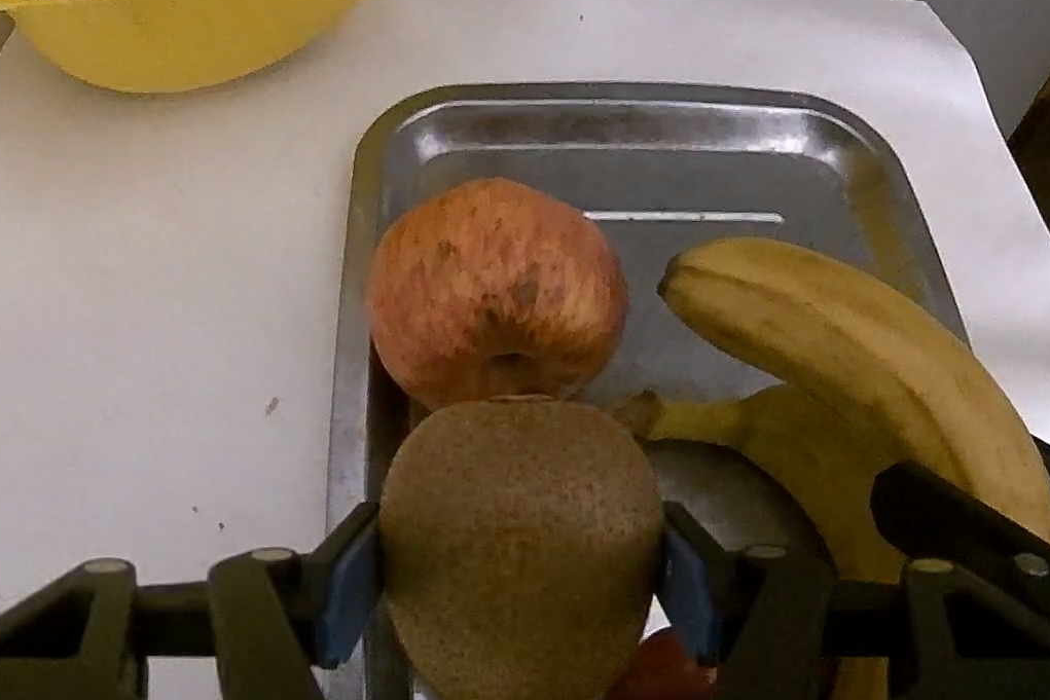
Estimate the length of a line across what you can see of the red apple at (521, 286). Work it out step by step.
Physical size ≈ 6.5 cm
Opposite edges: (367, 305), (623, 275)
Size in the image = √((623 - 367)² + (305 - 275)²) = 258 px
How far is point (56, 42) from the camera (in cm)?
22.0
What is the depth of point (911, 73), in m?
0.33
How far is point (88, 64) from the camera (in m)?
0.24
